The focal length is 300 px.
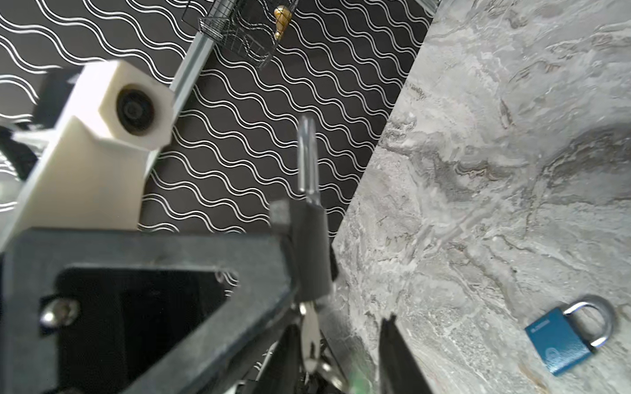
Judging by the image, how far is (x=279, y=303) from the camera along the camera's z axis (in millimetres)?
80

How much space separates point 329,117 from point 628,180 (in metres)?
0.517

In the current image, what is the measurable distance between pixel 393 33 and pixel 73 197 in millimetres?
722

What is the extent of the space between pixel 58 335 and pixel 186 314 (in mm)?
48

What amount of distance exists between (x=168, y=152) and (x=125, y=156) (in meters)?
0.474

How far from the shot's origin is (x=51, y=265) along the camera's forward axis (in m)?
0.089

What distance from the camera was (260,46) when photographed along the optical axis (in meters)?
0.586

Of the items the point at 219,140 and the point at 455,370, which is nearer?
the point at 455,370

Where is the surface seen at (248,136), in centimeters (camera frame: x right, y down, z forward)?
(-13.5, -11.8, 61.6)

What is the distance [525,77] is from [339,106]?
384 mm

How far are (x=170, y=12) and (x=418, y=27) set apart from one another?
54.7 centimetres

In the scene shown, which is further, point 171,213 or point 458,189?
point 171,213

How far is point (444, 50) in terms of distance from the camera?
21.41 inches

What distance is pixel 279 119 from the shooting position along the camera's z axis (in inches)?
24.83

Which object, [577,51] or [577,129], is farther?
[577,51]

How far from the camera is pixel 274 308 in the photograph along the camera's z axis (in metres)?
0.080

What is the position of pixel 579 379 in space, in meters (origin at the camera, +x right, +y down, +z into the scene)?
(0.205, 0.132, 0.228)

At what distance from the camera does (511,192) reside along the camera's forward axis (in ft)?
1.068

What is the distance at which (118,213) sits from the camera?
146mm

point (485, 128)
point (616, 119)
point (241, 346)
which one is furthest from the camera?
point (485, 128)

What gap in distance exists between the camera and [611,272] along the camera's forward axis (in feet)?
0.748

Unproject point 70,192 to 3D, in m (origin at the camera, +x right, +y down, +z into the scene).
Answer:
(-0.097, -0.002, 0.128)

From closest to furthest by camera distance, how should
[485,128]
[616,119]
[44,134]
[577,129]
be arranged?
1. [44,134]
2. [616,119]
3. [577,129]
4. [485,128]
